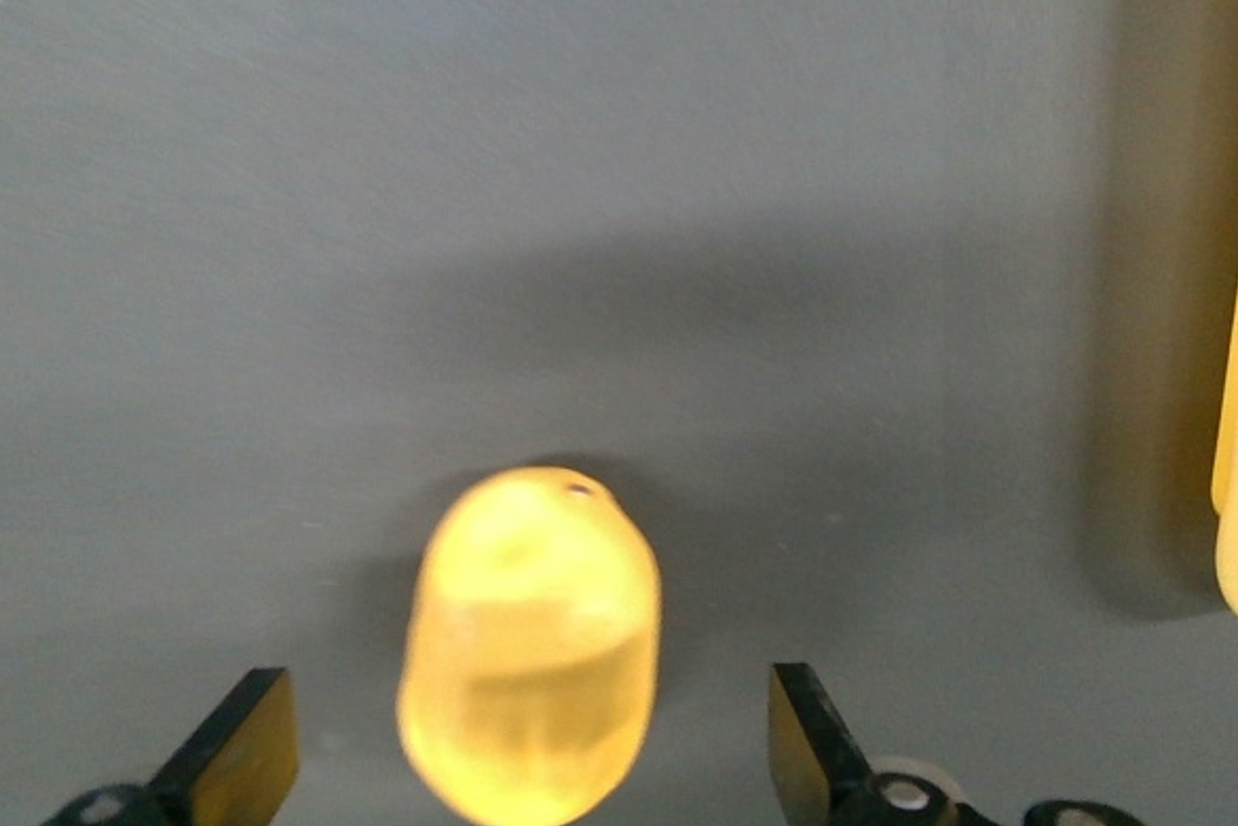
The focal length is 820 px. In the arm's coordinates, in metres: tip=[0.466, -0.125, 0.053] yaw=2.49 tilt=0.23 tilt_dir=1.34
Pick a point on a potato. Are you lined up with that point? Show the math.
Potato: pixel (531, 647)
Spot straight below the gripper: (531, 673)
Gap right in the picture ~ 0.000 m
Gap up in the picture ~ 0.005 m
Picture right, in the arm's axes = (cos(yaw), sin(yaw)) = (cos(2.49), sin(2.49)) = (-0.795, 0.606)
Picture up, in the arm's axes = (-sin(yaw), cos(yaw)) = (-0.606, -0.795)
Move = gap right * picture right + gap up * picture up = 0.000 * (-0.795, 0.606) + 0.005 * (-0.606, -0.795) = (-0.003, -0.004) m
Goal = tip + move = (0.466, -0.125) + (-0.003, -0.004) = (0.463, -0.129) m
Length of the move = sqrt((-0.003)**2 + (-0.004)**2) = 0.005 m
Lined up (within 0.02 m)? 0.005 < 0.02, so yes
